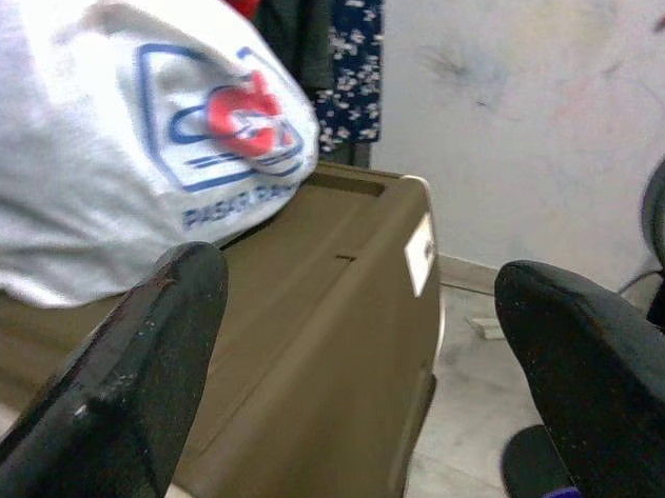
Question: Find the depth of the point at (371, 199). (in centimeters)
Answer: 43.6

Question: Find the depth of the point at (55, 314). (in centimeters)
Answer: 25.8

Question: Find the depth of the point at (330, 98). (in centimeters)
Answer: 104.0

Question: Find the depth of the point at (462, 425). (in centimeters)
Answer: 100.5

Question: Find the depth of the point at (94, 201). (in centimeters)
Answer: 24.6

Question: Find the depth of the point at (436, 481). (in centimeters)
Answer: 89.1

